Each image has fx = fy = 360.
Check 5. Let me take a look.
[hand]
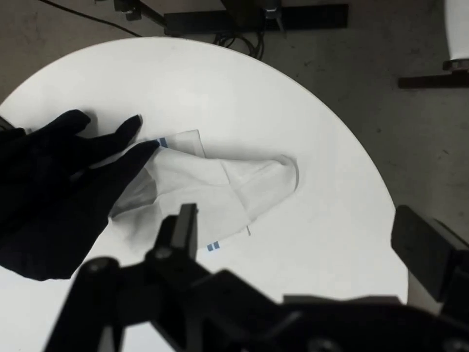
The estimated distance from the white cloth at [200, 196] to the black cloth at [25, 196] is 10.9 in.
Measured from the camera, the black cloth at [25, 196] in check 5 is 18.4 in away.
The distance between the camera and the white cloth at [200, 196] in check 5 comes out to 25.3 in.
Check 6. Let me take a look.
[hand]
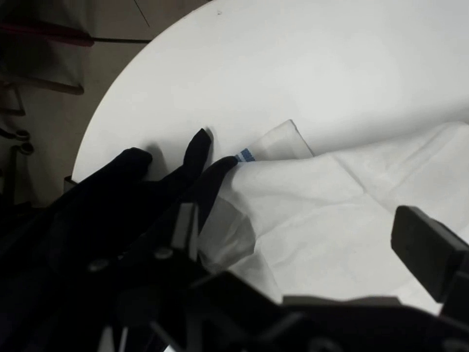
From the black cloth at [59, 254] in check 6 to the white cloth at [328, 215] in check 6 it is 10.5 in.
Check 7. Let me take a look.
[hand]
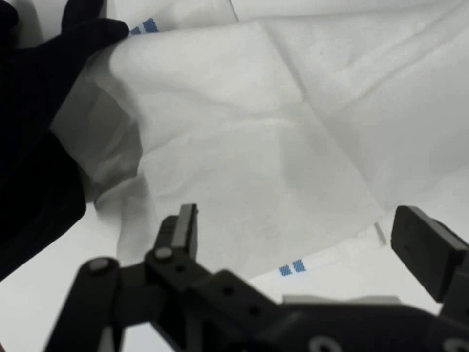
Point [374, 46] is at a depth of 8.2 in.
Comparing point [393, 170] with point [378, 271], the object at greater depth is point [378, 271].
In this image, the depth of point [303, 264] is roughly 12.1 in.
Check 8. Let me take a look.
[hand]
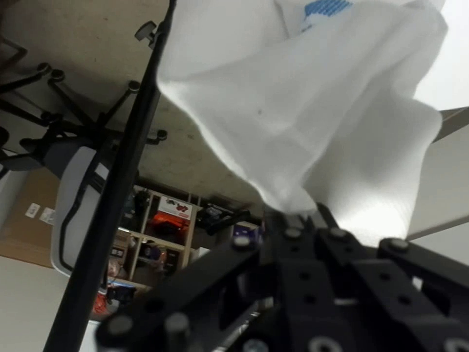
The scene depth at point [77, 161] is 65.4 in.
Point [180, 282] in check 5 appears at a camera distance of 4.0 in.
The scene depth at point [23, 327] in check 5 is 32.0 in.
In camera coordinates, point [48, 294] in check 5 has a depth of 30.6 in.
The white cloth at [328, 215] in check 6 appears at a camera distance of 15.0 in.
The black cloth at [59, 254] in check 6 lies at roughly 12.5 in from the camera.
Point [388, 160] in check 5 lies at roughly 50.6 in from the camera.
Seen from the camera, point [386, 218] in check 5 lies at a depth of 24.3 in.
